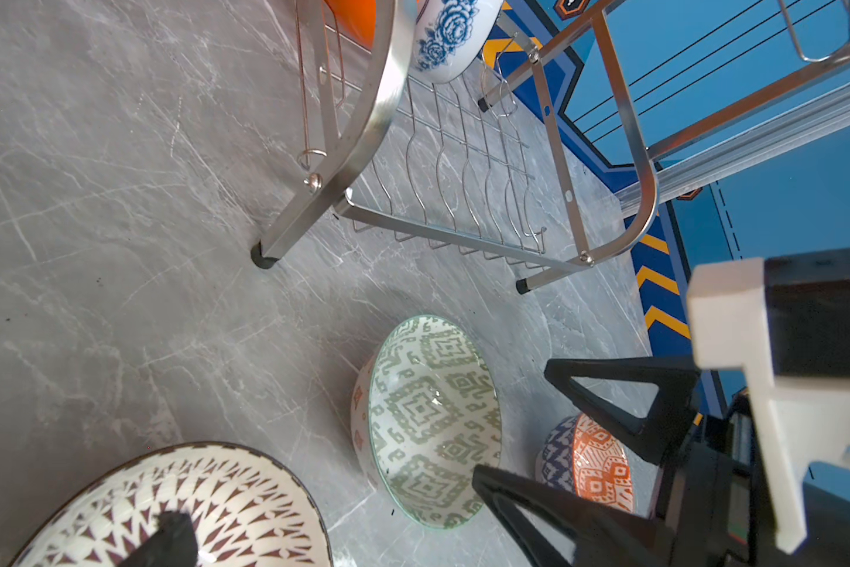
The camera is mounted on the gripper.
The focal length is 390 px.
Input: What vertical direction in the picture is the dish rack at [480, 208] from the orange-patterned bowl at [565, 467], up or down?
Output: Up
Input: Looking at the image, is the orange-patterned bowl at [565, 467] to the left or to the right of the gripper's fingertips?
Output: Right
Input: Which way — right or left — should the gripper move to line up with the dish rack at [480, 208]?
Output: Right
